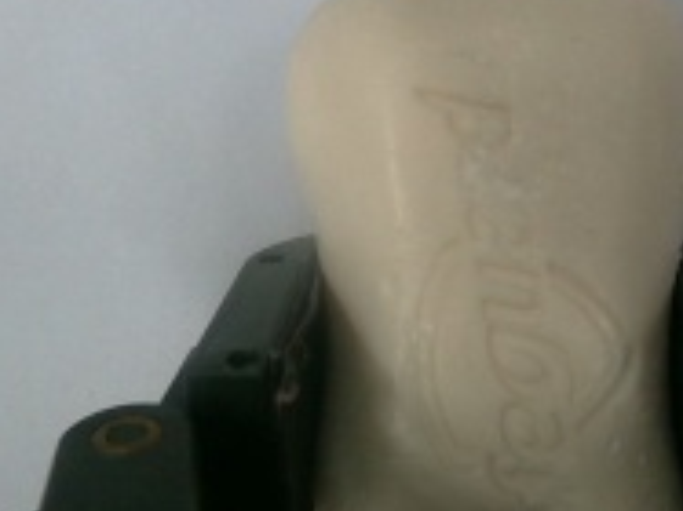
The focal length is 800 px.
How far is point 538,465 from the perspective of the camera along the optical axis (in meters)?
0.070

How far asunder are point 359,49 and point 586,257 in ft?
0.094

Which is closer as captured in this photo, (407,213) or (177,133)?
(407,213)

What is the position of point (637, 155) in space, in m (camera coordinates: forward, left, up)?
(0.071, -0.027, 0.009)

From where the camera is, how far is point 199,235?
125 mm

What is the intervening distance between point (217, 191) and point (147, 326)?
0.023 metres

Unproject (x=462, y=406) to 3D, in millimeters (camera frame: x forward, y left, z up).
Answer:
(70, -11, -14)

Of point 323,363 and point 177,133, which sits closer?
point 323,363

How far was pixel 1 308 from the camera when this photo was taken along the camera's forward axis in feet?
0.421

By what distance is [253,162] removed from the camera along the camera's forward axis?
125 mm

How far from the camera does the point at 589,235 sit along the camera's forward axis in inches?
2.76

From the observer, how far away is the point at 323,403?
81mm

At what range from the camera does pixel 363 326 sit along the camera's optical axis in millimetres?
75

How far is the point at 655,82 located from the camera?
0.072 m

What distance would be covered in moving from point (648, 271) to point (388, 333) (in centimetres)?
2.5

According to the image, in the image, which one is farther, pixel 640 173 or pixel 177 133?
pixel 177 133

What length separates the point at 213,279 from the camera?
12.5cm

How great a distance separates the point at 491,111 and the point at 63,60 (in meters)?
0.083

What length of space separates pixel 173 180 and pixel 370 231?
0.198 feet

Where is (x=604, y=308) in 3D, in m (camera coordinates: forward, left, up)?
(0.071, -0.024, -0.005)

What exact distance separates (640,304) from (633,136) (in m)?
0.016
